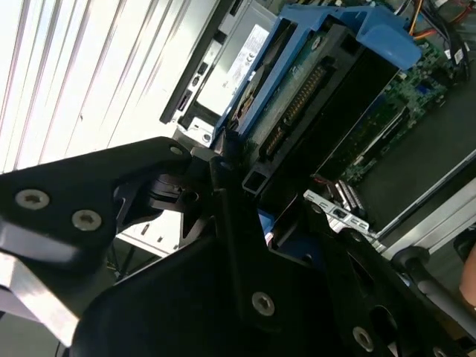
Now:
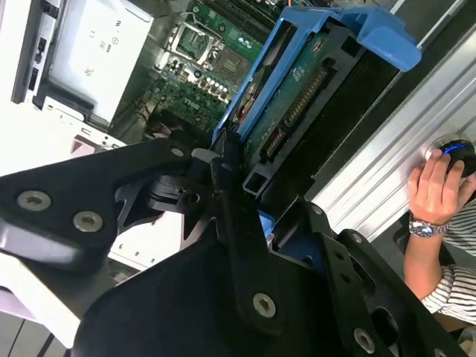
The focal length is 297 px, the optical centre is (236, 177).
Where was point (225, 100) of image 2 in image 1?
hidden
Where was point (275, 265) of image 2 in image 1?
on the gripper
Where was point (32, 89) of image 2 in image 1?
[181, 110]
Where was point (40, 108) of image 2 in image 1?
[185, 128]
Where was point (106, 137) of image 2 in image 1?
hidden
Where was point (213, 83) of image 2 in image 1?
hidden
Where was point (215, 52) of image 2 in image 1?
hidden
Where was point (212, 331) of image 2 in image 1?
on the gripper
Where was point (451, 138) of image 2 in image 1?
out of view
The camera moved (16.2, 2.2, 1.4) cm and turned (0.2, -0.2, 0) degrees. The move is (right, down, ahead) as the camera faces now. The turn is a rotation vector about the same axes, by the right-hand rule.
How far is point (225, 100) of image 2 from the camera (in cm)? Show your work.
In image 1: hidden, so can't triangulate
Depth ~ 47.2 cm
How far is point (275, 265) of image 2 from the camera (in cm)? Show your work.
In image 1: it moves with the camera, so can't triangulate
Depth ~ 8.4 cm
